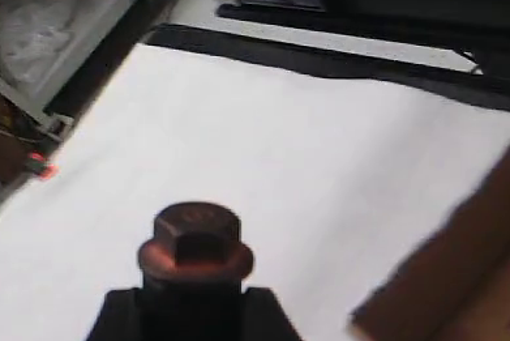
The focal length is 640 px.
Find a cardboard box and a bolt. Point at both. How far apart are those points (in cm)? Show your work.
Cardboard box: at (444, 312), depth ≈ 28.6 cm
Bolt: at (195, 246), depth ≈ 9.9 cm
Gap in the image plane ≈ 12.8 cm
Depth gap = 28.6 - 9.9 = 18.7 cm
Straight-line distance = √(gap in the image plane² + depth gap²) = √(12.8² + 18.7²) = 22.7 cm
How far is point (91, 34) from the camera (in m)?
2.552
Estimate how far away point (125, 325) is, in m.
0.100
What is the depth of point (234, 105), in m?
0.519
